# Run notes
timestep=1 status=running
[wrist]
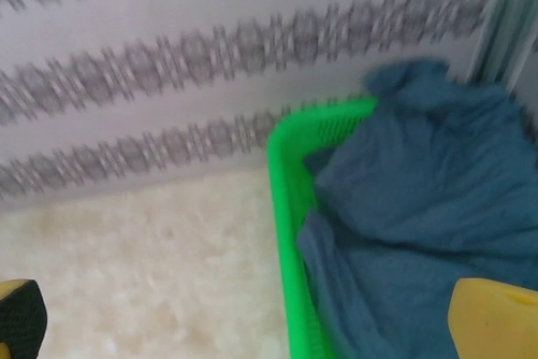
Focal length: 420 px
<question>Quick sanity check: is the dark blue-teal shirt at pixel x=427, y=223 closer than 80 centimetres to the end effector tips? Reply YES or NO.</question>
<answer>YES</answer>
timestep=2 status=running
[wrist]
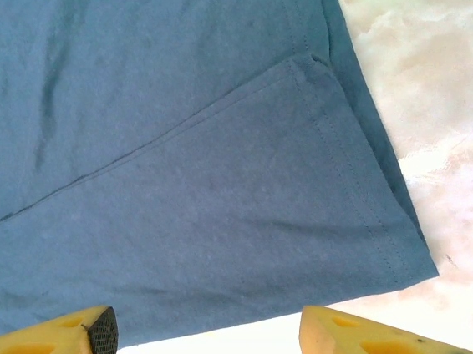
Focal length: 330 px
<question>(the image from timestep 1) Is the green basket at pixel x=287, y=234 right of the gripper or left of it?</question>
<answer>Right, that's it.</answer>
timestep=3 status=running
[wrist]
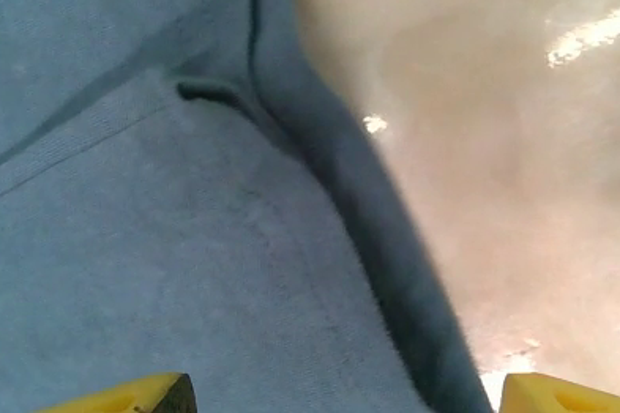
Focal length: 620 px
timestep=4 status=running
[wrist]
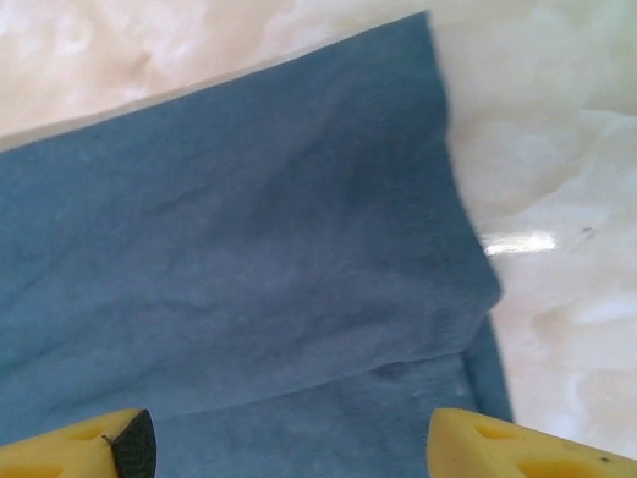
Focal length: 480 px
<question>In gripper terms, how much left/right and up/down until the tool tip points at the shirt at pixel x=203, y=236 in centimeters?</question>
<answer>The move is 3.0 centimetres to the left and 0.2 centimetres up.</answer>
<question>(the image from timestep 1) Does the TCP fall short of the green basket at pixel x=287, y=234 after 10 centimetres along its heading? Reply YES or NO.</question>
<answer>YES</answer>
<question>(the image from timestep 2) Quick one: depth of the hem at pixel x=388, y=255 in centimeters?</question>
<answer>The camera is 16.5 centimetres from the hem at pixel x=388, y=255.</answer>
